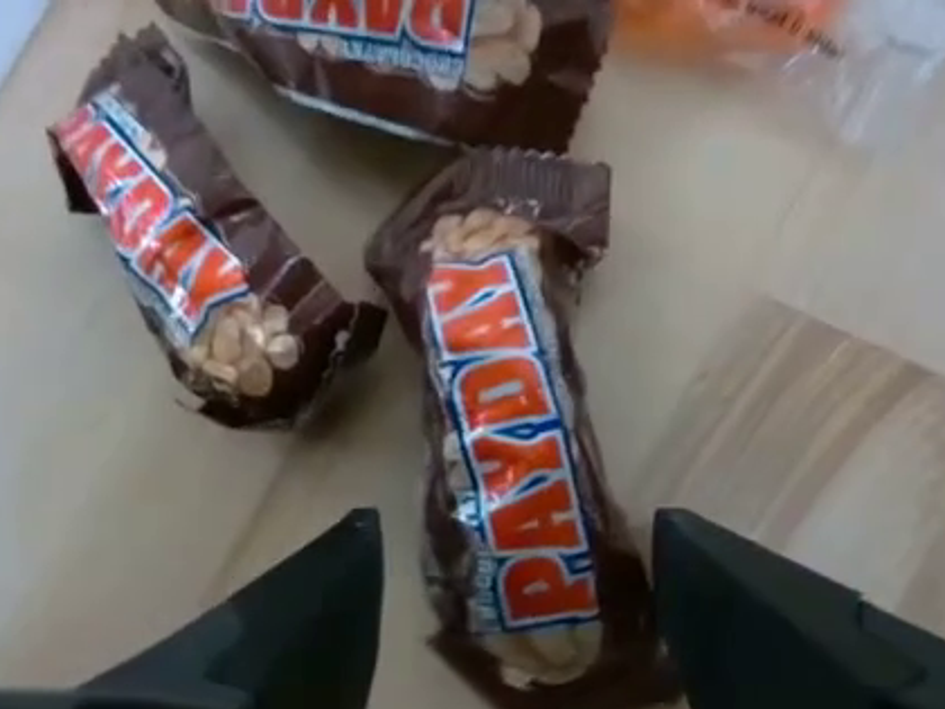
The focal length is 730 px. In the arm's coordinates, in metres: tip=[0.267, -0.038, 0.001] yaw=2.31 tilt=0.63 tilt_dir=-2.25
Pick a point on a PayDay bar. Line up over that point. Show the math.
PayDay bar: pixel (514, 440)
Spot straight below the gripper: (521, 539)
Gap right in the image ≈ -0.001 m
Gap up in the image ≈ 0.013 m
Image right, in the arm's axes = (cos(yaw), sin(yaw)) = (cos(2.31), sin(2.31)) = (-0.674, 0.739)
Image up, in the arm's axes = (-sin(yaw), cos(yaw)) = (-0.739, -0.674)
Move = gap right · image right + gap up · image up = -0.001 · (-0.674, 0.739) + 0.013 · (-0.739, -0.674) = (-0.009, -0.010) m
New position = tip + move = (0.267, -0.038) + (-0.009, -0.010) = (0.258, -0.048) m
Length of the move = √((-0.009)² + (-0.010)²) = 0.013 m
Lined up before the move (within 0.02 m)? 0.013 < 0.02, so yes
